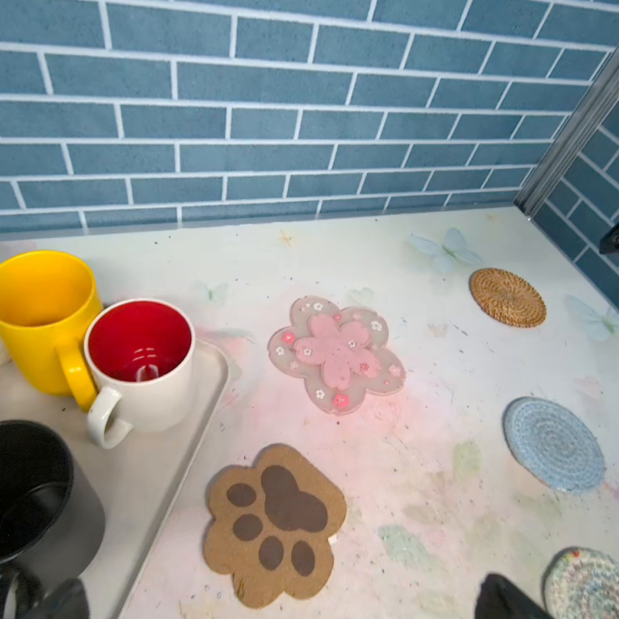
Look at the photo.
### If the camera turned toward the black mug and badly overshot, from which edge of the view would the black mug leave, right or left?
right

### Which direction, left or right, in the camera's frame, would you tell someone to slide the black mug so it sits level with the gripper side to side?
right

